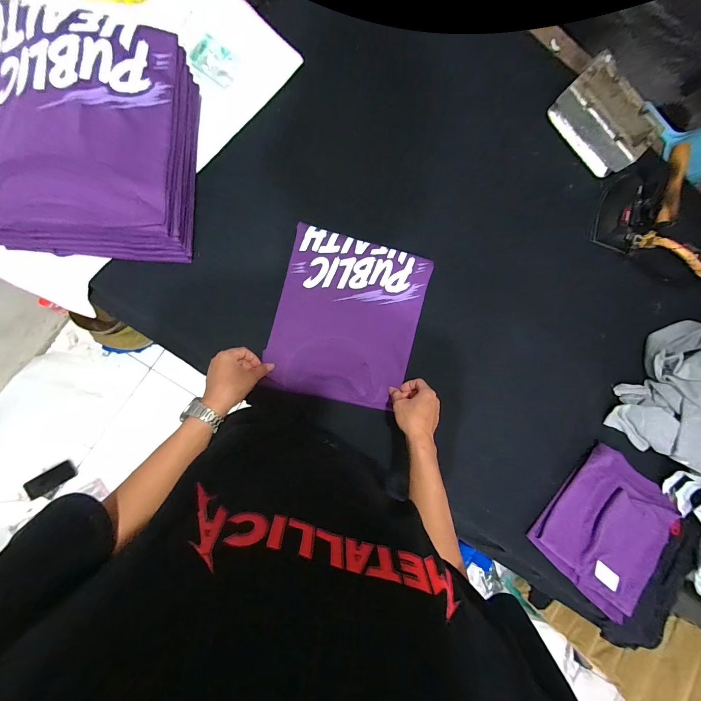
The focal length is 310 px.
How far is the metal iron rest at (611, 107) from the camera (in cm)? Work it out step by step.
Opposite edges: (574, 79), (635, 161)
Real size: about 23.6 cm
Size in pixels = sqrt((635 - 574)^2 + (161 - 79)^2) = 102 px
Depth = focal length * real size / size in pixels = 310 * 23.6 / 102 = 71.7 cm
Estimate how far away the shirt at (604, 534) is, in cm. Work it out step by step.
Opposite edges: (558, 491), (653, 574)
Real size: about 28.0 cm
Size in pixels = sqrt((653 - 558)^2 + (574 - 491)^2) = 126 px
Depth = focal length * real size / size in pixels = 310 * 28.0 / 126 = 68.9 cm
